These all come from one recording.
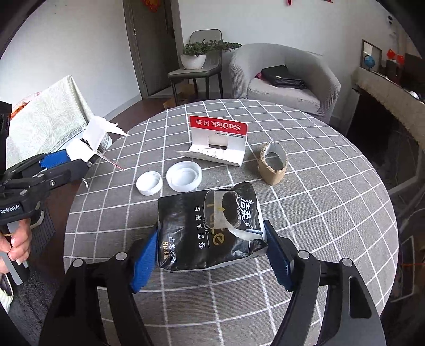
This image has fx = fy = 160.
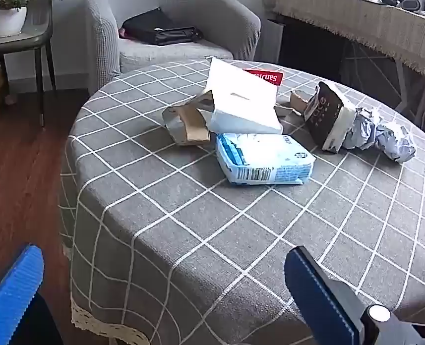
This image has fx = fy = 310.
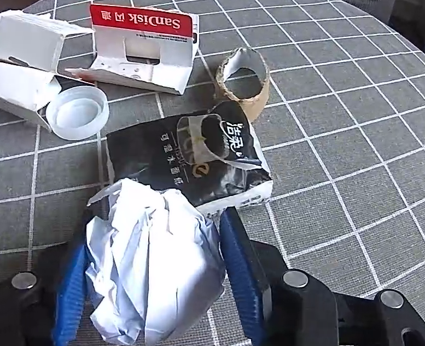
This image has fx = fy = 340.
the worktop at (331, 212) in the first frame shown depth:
14.0 cm
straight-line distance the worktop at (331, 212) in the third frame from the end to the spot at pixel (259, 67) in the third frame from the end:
138.0 cm
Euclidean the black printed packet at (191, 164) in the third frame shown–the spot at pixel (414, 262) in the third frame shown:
13.0 cm
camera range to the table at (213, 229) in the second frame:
19.8 cm
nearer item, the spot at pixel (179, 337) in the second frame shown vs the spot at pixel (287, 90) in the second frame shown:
the spot at pixel (179, 337) in the second frame shown
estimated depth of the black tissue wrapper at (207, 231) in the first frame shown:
10.1 cm
